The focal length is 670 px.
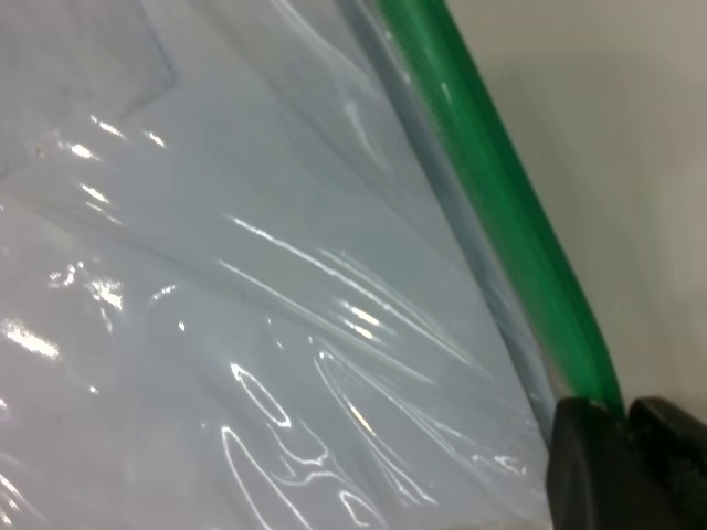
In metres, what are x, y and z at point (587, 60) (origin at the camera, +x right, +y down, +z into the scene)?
(0.065, -0.057, 0.183)

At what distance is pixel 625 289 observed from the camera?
16.8 cm

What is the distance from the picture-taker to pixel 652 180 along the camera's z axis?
172 millimetres

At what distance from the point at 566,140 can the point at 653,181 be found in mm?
24

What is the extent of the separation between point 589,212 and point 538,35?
0.053m

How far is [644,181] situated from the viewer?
172 millimetres

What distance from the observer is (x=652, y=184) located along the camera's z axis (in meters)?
0.172

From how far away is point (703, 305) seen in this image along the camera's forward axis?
0.162 metres

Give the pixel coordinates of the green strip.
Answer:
[497,199]

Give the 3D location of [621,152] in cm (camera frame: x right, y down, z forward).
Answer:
(7.1, -3.1, 17.5)

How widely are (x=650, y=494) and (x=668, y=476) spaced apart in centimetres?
1.1

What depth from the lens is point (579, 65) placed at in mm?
183

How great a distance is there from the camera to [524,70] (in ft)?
0.612

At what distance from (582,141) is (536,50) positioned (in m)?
0.030

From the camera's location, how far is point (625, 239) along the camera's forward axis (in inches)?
6.73
